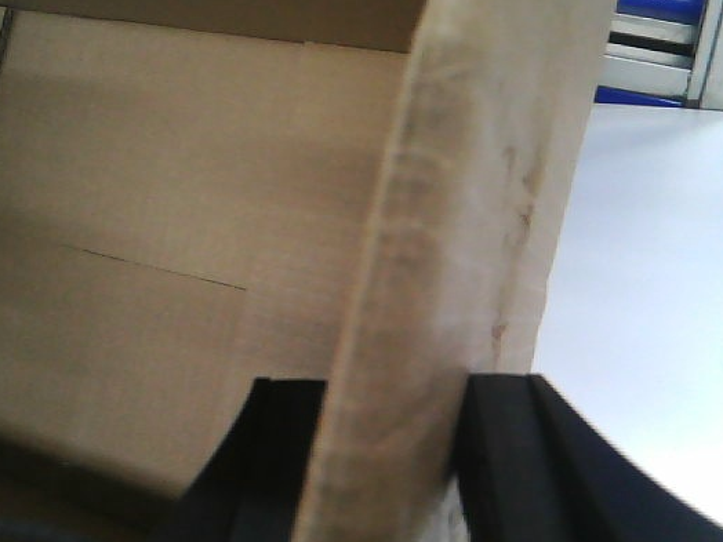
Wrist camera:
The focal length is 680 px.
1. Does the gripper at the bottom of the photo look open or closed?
It looks at least partly open, with a gap between its two fingers.
2. Please report the distance between the lens and the spot @ x=720, y=11. (Unit: inches)
27.7 inches
3. Pixel x=26, y=126 further away than pixel x=635, y=66?
no
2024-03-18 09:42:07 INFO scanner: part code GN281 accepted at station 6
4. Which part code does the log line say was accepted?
Part code GN281
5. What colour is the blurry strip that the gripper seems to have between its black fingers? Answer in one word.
Tan
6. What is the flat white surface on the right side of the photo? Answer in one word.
Table
7. Relative to the camera, is pixel x=674, y=46 nearer than pixel x=105, y=166?
no
8. So how far away from us is pixel x=712, y=174 in this picture (inches)?
27.5 inches
